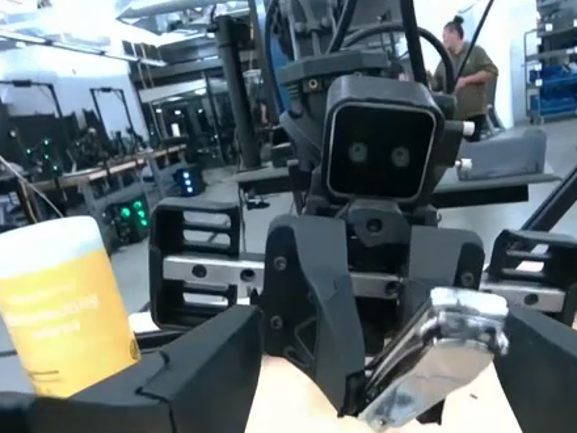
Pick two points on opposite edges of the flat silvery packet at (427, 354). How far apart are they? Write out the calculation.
Physical size ≈ 1.7 cm
Opposite edges: (405, 328), (457, 389)
Apparent size = √((457 - 405)² + (389 - 328)²) = 80 px
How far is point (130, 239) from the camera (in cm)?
455.3
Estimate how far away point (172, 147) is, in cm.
532.0
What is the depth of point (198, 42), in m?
5.27
